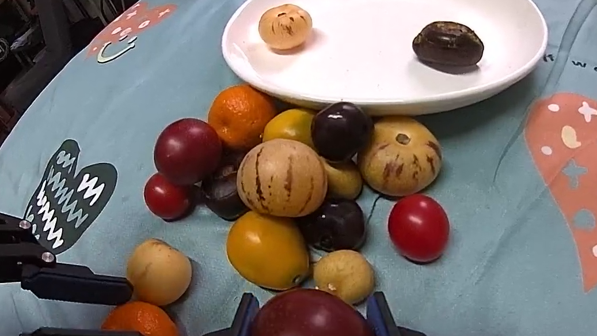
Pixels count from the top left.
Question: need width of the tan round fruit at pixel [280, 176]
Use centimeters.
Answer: 4.1 centimeters

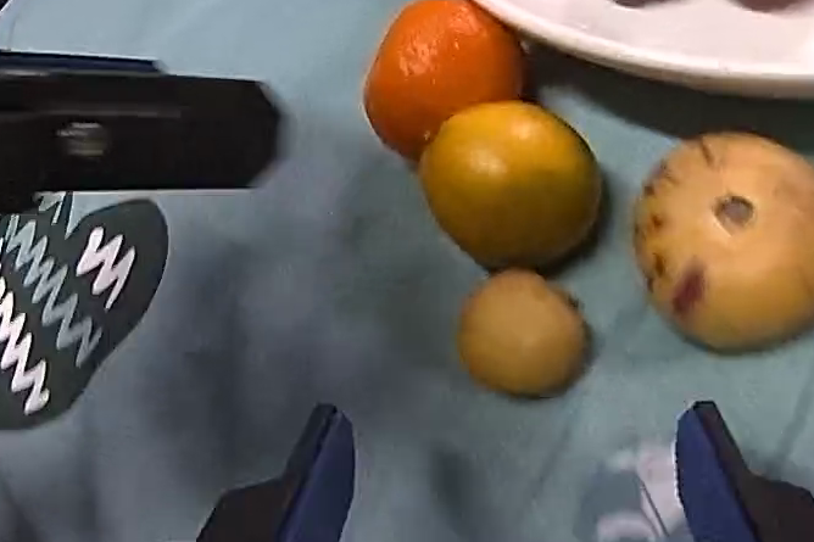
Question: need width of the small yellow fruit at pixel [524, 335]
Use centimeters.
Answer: 2.8 centimeters

